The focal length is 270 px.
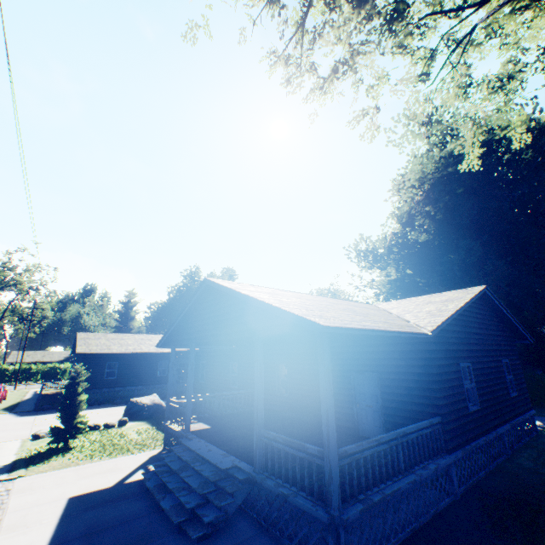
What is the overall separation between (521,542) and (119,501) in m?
9.98

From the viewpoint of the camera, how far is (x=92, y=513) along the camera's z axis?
23.8 ft

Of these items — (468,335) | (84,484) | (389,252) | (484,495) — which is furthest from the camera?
(389,252)

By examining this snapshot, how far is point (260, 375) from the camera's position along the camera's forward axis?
7.62 metres

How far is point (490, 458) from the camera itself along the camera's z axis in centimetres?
974

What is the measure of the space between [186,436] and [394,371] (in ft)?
26.6

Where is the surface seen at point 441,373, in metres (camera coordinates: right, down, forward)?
(5.49, 3.27, 8.84)

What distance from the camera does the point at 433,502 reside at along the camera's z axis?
750cm

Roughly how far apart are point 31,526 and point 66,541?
1428 millimetres

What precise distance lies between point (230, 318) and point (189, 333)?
3.69 m

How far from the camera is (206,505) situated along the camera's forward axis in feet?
22.3

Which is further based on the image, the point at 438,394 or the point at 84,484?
the point at 84,484

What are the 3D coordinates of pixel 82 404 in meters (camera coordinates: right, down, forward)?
(-9.46, 6.58, 13.54)

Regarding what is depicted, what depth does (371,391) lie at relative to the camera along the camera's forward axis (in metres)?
10.2

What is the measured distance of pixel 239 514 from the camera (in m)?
7.09

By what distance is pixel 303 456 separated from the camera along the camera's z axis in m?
5.90

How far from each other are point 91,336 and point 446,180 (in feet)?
125

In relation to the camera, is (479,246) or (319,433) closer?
(319,433)

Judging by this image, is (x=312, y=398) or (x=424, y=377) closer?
(x=424, y=377)

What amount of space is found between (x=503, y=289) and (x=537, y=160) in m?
11.9

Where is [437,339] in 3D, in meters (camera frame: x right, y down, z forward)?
(5.59, 2.27, 9.25)

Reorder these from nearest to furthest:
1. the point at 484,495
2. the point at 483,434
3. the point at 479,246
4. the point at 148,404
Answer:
1. the point at 484,495
2. the point at 483,434
3. the point at 148,404
4. the point at 479,246

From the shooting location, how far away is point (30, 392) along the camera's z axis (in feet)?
107
